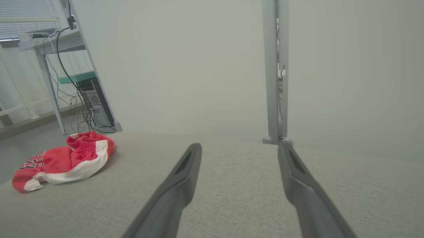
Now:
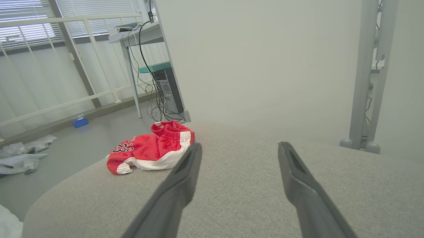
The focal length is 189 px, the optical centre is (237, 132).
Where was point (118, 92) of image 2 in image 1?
[34, 106]
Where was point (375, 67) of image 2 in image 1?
[281, 76]
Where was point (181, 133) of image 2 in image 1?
[97, 143]
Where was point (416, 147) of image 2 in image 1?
[316, 138]
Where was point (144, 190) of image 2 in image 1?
[55, 203]
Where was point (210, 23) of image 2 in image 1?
[135, 33]
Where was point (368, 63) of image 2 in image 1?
[275, 72]
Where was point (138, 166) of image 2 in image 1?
[49, 181]
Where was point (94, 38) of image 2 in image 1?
[0, 44]
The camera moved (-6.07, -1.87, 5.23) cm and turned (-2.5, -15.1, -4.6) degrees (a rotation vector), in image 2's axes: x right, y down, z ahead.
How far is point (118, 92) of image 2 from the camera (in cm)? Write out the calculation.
Same point in image 1: (34, 106)
Lens distortion: too large to triangulate
Depth by eye ~ 241.7 cm
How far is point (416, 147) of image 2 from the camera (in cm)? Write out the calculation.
Same point in image 1: (316, 138)
Lens distortion: too large to triangulate
Depth by eye ~ 50.2 cm
